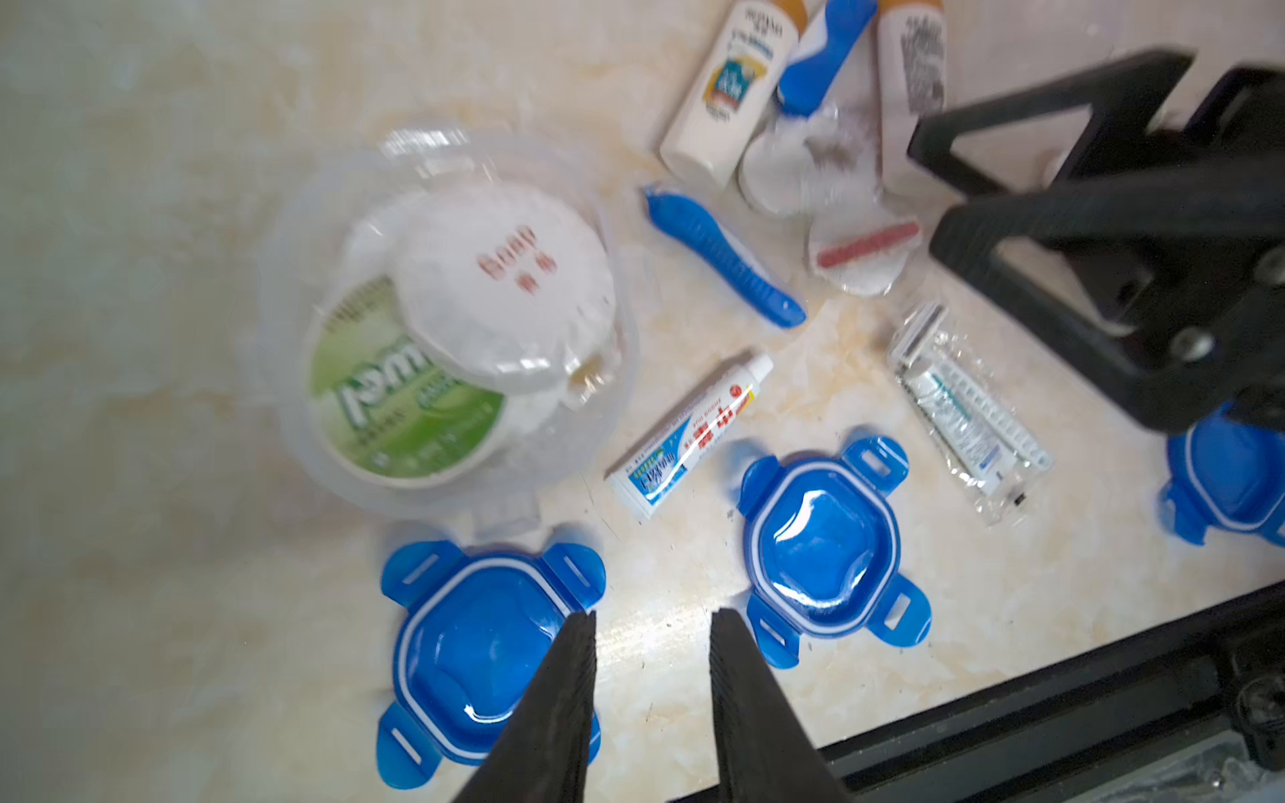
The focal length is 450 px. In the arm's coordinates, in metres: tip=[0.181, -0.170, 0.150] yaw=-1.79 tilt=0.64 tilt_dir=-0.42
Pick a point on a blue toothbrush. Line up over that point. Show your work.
Blue toothbrush: pixel (680, 215)
Where the gripper would land: (606, 535)
Error right in the image ≈ 0.036 m
Error up in the image ≈ 0.157 m
Image right, in the arm's axes = (cos(yaw), sin(yaw)) = (cos(-1.79), sin(-1.79)) = (-0.217, -0.976)
Image up, in the arm's axes = (-sin(yaw), cos(yaw)) = (0.976, -0.217)
Move = error right × image right + error up × image up = 0.036 × (-0.217, -0.976) + 0.157 × (0.976, -0.217) = (0.145, -0.069) m
New position = tip + move = (0.181, -0.170) + (0.145, -0.069) = (0.326, -0.239) m
Length of the move = √(0.145² + (-0.069)²) = 0.161 m
Already lined up (within 0.02 m)? 0.161 ≥ 0.02, so no
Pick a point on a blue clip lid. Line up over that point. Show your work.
Blue clip lid: pixel (488, 609)
Where the gripper would land: (606, 535)
Error right in the image ≈ -0.057 m
Error up in the image ≈ -0.031 m
Image right, in the arm's axes = (cos(yaw), sin(yaw)) = (cos(-1.79), sin(-1.79)) = (-0.217, -0.976)
Image up, in the arm's axes = (-sin(yaw), cos(yaw)) = (0.976, -0.217)
Move = error right × image right + error up × image up = -0.057 × (-0.217, -0.976) + (-0.031) × (0.976, -0.217) = (-0.018, 0.062) m
New position = tip + move = (0.181, -0.170) + (-0.018, 0.062) = (0.163, -0.108) m
Length of the move = √((-0.018)² + 0.062²) = 0.065 m
Already lined up (within 0.02 m)? 0.065 ≥ 0.02, so no
